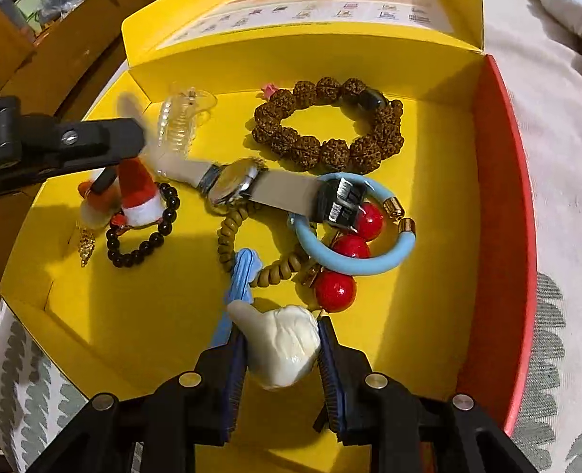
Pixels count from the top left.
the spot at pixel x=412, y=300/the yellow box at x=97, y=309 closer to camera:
the spot at pixel x=412, y=300
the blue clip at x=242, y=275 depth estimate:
14.0 cm
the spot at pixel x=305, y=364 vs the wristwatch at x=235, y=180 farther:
the wristwatch at x=235, y=180
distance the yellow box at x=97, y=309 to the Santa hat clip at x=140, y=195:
8.9 cm
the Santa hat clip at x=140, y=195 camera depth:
17.0 cm
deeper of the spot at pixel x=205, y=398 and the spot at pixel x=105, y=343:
the spot at pixel x=105, y=343
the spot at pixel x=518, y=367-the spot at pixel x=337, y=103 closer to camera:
the spot at pixel x=518, y=367
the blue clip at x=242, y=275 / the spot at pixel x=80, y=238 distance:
17.4 cm
